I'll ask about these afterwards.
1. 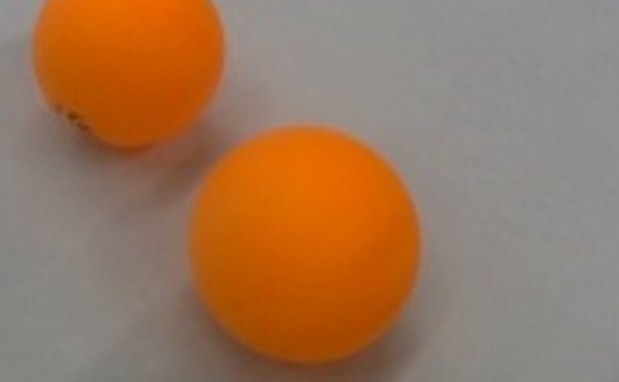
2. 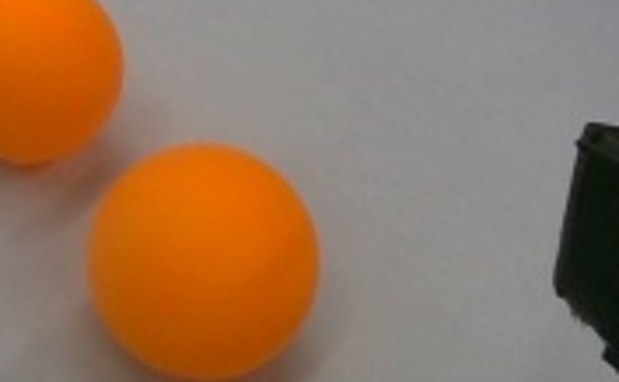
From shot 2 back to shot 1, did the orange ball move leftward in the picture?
no
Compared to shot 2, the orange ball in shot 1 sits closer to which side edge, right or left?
right
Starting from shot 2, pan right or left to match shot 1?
left
